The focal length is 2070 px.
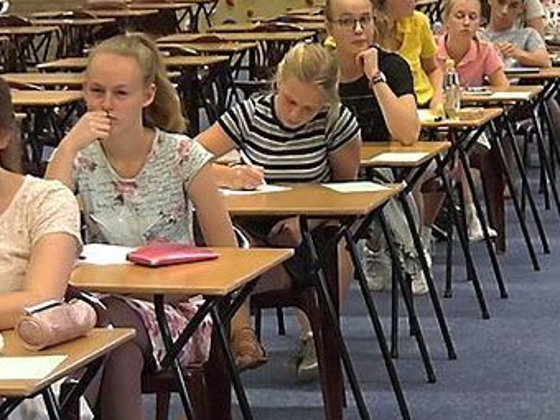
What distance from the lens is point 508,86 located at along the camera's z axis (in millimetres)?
9068

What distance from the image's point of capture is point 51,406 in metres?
3.62

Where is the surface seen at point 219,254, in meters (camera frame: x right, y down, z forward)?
(-0.14, 0.10, 4.74)

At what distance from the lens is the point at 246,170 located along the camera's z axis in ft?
19.4

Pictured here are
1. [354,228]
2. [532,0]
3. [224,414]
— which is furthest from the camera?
[532,0]

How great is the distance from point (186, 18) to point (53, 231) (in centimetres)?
1412

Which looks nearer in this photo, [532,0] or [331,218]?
[331,218]

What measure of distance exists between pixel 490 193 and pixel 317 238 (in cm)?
304

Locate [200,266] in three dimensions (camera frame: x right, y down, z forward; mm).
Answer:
(-178, 124, 4609)

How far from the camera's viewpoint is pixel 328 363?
5.85m

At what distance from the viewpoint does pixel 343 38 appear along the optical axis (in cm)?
709

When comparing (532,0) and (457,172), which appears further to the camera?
(532,0)

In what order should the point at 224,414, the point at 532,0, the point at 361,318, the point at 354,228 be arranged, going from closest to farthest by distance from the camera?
the point at 224,414 < the point at 354,228 < the point at 361,318 < the point at 532,0

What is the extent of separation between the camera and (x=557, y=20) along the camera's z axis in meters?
11.7

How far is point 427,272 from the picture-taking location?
693 cm

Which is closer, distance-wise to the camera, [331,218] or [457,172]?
[331,218]

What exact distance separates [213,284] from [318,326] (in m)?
1.54

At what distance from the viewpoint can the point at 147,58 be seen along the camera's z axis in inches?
199

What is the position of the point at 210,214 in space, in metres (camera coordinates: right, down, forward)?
(-0.17, 0.01, 5.06)

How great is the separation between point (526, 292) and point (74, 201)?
3948 millimetres

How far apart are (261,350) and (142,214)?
138 centimetres

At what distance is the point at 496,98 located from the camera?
8.51m

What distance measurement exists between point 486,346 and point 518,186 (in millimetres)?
3594
